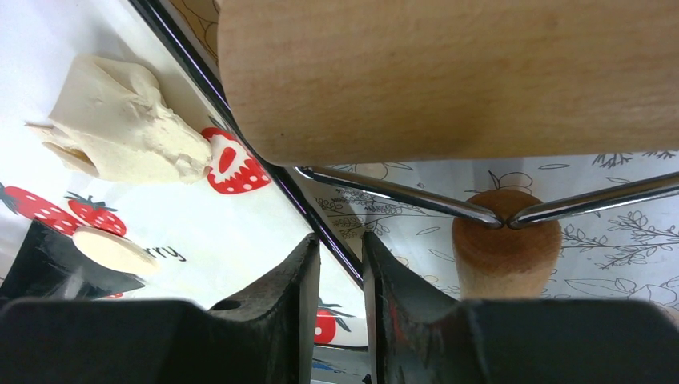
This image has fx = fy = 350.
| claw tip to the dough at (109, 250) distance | 17 centimetres |
